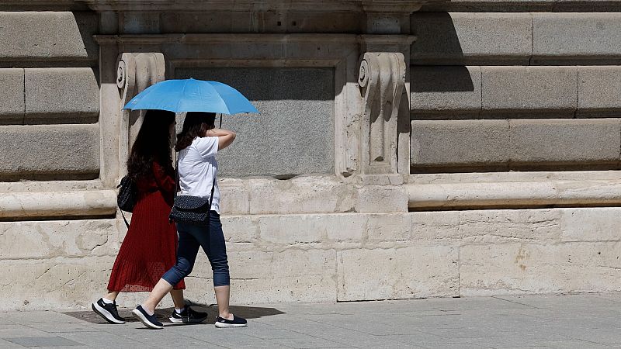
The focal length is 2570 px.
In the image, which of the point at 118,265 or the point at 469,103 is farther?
the point at 469,103

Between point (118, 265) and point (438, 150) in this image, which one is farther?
point (438, 150)

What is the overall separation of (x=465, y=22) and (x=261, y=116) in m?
1.91

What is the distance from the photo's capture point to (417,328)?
17750 millimetres

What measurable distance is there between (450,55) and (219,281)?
14.4 ft

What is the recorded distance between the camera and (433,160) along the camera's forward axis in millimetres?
21187

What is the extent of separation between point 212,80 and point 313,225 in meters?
1.41

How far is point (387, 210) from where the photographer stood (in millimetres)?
20609

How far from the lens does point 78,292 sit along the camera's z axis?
1934 centimetres

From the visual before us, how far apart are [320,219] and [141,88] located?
1959 millimetres

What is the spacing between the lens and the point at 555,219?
21.3 metres

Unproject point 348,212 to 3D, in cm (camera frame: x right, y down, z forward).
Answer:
(31, 30, 2064)

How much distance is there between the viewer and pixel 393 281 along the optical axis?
67.4ft

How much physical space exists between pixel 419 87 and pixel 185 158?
13.7 feet

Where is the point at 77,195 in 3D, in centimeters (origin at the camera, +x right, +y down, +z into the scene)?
(-177, 16, 1948)

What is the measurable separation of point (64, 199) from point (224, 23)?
6.52 feet

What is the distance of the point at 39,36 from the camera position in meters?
19.5

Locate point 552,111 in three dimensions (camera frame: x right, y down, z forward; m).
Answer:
(2.04, -0.53, 21.72)

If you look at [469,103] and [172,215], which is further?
[469,103]

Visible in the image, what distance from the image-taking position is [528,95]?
21.5 m

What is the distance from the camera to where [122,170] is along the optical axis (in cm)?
1973
